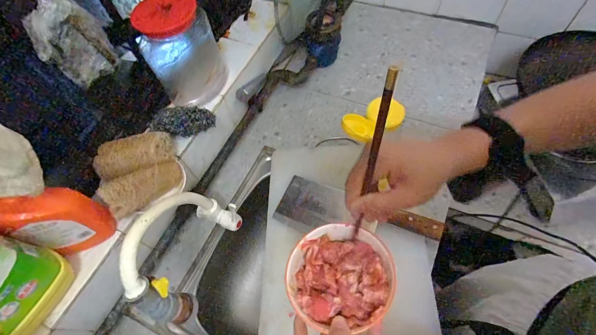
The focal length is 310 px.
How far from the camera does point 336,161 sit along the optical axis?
0.633m

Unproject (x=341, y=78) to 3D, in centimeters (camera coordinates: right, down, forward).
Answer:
(10.3, -21.3, 74.6)

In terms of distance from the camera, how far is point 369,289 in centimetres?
31.2

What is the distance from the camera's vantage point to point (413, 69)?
76.8 cm

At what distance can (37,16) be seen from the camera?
0.370 metres

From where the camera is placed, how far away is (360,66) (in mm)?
770

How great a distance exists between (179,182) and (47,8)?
0.268 meters

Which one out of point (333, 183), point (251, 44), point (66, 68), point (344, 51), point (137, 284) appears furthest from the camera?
point (344, 51)

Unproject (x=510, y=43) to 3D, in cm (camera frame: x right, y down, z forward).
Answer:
(54.3, -31.6, 80.0)

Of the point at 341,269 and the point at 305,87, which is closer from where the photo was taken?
the point at 341,269

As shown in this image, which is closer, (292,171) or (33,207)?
(33,207)

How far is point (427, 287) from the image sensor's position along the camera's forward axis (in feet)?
1.757

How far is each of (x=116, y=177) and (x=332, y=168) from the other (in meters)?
0.376

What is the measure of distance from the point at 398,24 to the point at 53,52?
0.764 m

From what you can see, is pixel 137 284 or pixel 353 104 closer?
pixel 137 284

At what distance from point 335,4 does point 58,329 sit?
2.621ft

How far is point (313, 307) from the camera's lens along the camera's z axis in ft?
1.051

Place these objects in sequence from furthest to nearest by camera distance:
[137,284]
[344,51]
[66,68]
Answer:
[344,51] → [66,68] → [137,284]

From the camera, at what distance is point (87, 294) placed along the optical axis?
1.558 ft

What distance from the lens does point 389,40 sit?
0.815 meters

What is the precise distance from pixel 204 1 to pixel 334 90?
1.169ft

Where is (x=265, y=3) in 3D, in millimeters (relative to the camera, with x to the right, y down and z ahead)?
(-73, -374, 715)

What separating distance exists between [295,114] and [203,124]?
0.763ft
